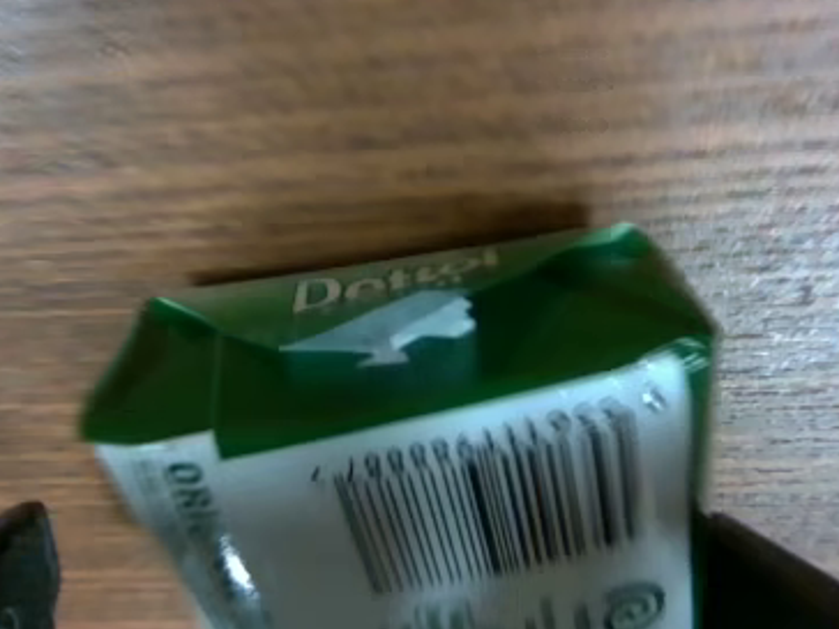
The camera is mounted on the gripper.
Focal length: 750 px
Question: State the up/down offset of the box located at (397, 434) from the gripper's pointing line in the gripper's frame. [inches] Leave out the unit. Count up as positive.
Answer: +1.3

